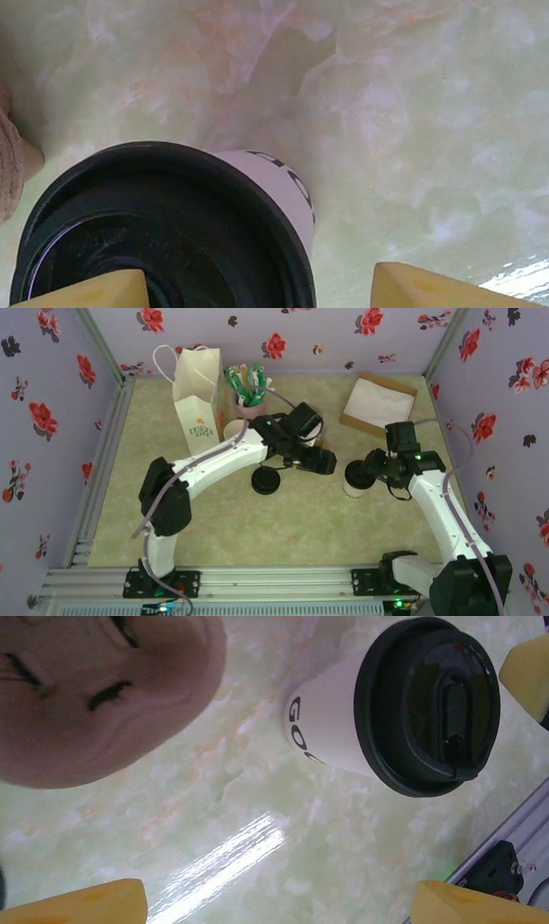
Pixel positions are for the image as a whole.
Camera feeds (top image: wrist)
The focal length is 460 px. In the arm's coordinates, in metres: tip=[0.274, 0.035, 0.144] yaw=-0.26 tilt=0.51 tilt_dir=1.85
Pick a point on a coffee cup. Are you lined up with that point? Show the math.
Coffee cup: pixel (165, 261)
Going straight down, the gripper lands at: (280, 259)
Error right in the image ≈ -0.025 m
Error up in the image ≈ 0.001 m
Image right, in the arm's axes = (cos(yaw), sin(yaw)) = (cos(-0.26), sin(-0.26)) = (0.966, -0.257)
Image up, in the arm's axes = (-sin(yaw), cos(yaw)) = (0.257, 0.966)
Move = error right × image right + error up × image up = -0.025 × (0.966, -0.257) + 0.001 × (0.257, 0.966) = (-0.024, 0.007) m
Target = tip + move = (0.274, 0.035) + (-0.024, 0.007) = (0.250, 0.042) m
Distance to move = √((-0.024)² + 0.007²) = 0.025 m
Lined up (within 0.02 m)? 0.025 ≥ 0.02, so no
